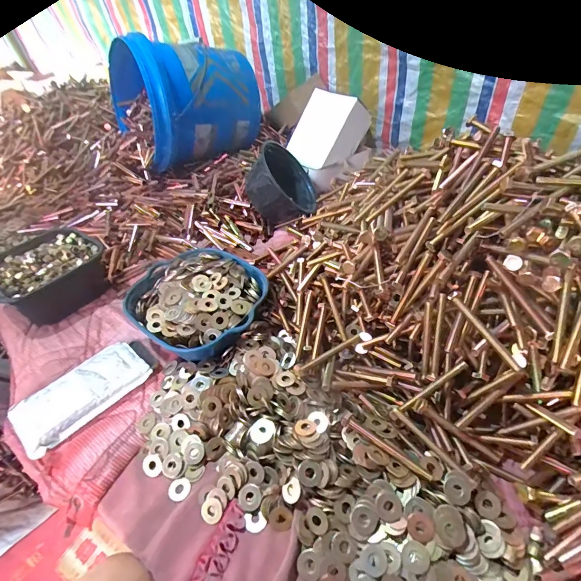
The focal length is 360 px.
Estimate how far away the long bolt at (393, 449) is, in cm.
39.0
